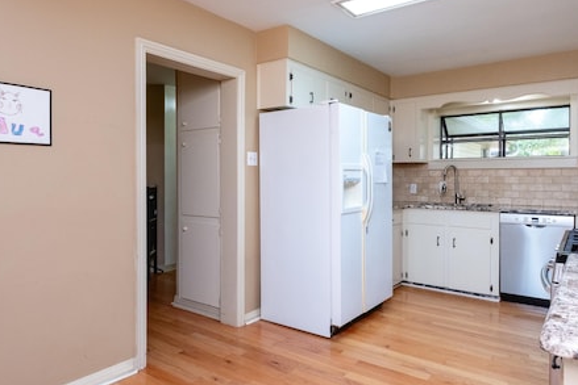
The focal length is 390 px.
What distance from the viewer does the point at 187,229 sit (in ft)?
12.0

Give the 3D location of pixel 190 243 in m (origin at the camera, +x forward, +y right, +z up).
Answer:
(3.65, -0.86, -0.46)

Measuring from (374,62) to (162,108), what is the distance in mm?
2888

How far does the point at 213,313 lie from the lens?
3.45 m

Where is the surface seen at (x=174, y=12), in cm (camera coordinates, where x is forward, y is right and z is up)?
(272, -76, 123)

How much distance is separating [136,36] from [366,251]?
7.38ft

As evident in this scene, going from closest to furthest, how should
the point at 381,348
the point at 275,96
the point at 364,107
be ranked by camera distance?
the point at 381,348
the point at 275,96
the point at 364,107

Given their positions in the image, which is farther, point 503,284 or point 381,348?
point 503,284

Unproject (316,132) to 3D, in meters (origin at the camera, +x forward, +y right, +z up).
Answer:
(2.92, 0.22, 0.46)

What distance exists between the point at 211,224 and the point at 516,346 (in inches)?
101

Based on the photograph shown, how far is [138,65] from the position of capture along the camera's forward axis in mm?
2531

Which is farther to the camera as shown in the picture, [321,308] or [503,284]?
[503,284]

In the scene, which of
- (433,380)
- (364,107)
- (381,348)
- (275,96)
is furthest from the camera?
(364,107)

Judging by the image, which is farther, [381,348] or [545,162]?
[545,162]

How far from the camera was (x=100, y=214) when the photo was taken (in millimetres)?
2406

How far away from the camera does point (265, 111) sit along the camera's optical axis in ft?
10.9

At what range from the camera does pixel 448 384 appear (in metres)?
2.14

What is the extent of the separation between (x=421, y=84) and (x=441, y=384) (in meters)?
3.29

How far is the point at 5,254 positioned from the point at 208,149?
65.2 inches

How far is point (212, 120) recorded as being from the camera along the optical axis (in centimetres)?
338

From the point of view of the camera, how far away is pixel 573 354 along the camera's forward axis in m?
0.62

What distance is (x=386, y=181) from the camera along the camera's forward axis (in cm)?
340

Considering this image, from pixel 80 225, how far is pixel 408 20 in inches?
104
